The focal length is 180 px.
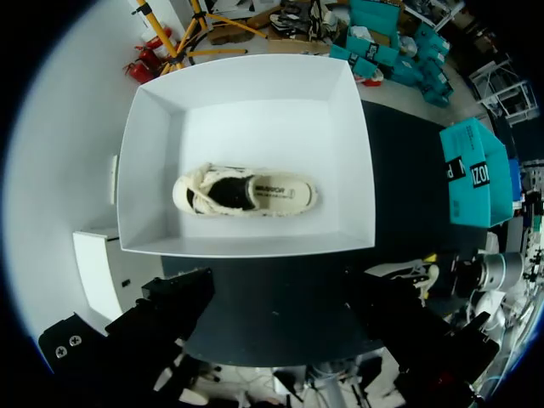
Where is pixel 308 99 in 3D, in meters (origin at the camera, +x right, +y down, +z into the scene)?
(0.068, -0.241, 0.337)

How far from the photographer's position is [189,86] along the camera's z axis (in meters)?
0.254

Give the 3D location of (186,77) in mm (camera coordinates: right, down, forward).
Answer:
(-162, -235, 227)

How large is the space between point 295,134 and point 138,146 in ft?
1.021

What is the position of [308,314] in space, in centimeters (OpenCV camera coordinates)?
(7.1, 23.4, 34.7)

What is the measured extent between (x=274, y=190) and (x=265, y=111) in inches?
6.91

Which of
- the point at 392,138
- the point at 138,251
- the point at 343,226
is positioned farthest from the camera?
the point at 392,138

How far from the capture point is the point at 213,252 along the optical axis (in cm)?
21.5

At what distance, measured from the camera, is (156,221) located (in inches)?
12.17

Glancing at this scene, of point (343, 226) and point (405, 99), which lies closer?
point (343, 226)

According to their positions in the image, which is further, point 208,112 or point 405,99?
point 405,99

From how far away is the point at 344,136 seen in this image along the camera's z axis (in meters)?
0.279

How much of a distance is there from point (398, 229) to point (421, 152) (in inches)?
8.76

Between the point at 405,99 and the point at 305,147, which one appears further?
the point at 405,99

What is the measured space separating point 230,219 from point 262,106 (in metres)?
0.247

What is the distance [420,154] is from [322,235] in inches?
13.92

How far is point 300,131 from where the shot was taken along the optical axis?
34.1 centimetres

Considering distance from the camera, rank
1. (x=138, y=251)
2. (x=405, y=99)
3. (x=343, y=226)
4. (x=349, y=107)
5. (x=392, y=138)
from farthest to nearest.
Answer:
(x=405, y=99)
(x=392, y=138)
(x=343, y=226)
(x=349, y=107)
(x=138, y=251)

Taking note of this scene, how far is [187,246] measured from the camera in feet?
0.819

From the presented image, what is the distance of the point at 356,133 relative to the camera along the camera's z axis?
0.231 m

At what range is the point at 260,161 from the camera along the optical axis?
1.121ft

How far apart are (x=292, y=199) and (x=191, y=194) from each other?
0.180 metres

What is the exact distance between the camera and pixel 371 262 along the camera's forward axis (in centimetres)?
34.8
